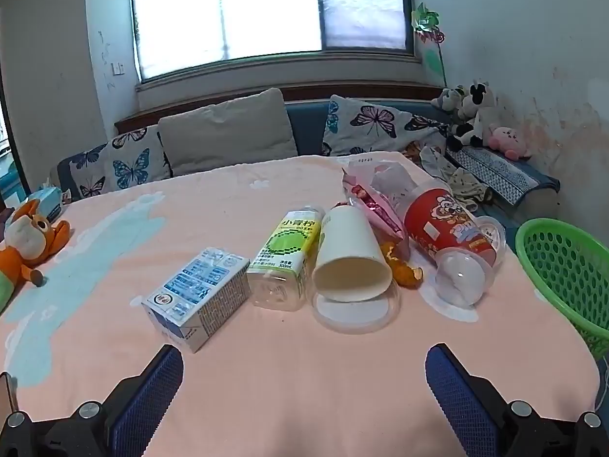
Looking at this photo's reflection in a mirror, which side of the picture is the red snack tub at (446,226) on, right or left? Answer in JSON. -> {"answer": "left"}
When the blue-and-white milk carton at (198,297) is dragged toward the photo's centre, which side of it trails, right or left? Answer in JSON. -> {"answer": "left"}
